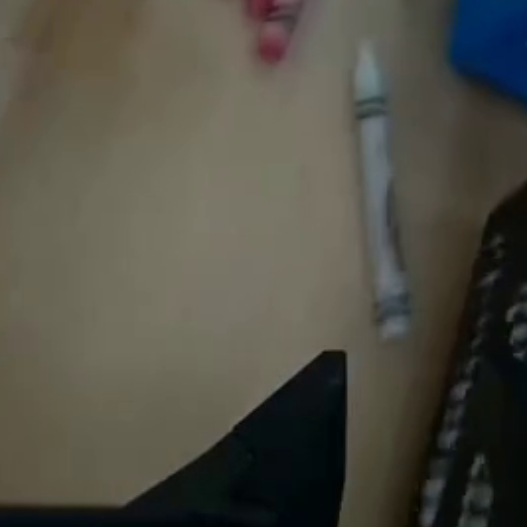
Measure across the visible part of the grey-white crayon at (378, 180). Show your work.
Real size ≈ 9.2 cm
Edges: (363, 42), (396, 336)
Size in the image = √((396 − 363)² + (336 − 42)²) = 296 px
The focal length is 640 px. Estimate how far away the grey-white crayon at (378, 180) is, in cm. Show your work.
Distance from the camera = focal length × real size ÷ size in the image = 640 × 9.2 ÷ 296 = 19.9 cm
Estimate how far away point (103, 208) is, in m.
0.158
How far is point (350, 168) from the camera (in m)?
0.194
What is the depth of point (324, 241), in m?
0.187
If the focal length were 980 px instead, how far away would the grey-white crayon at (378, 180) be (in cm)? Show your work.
Distance from the camera = focal length × real size ÷ size in the image = 980 × 9.2 ÷ 296 = 30.5 cm
